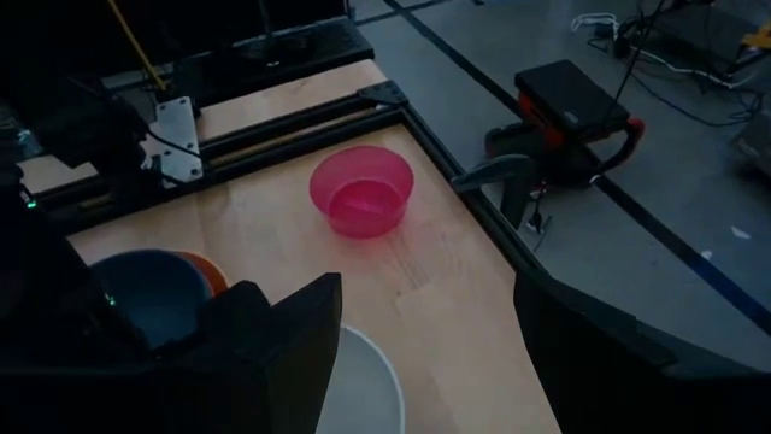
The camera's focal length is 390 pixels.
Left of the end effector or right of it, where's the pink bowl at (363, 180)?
left
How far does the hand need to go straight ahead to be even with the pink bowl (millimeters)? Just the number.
379
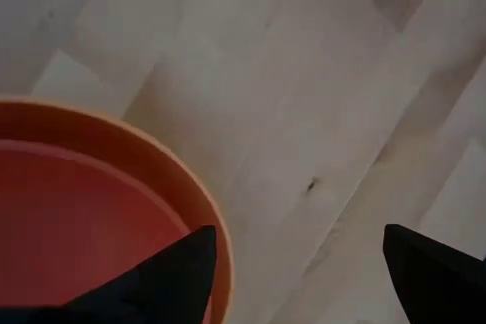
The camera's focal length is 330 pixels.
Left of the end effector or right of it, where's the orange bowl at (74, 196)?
left
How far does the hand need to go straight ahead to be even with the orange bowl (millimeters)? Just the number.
52
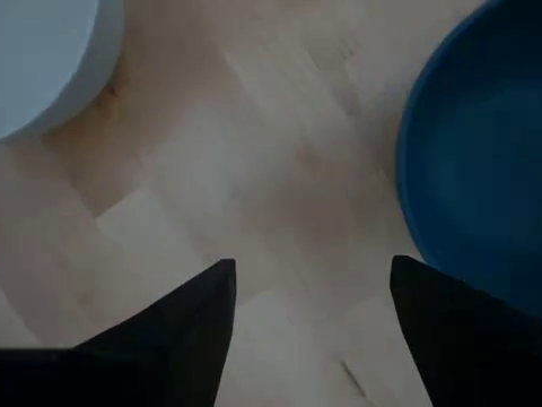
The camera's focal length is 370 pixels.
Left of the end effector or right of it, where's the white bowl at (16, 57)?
left
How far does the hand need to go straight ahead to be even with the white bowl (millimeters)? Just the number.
149
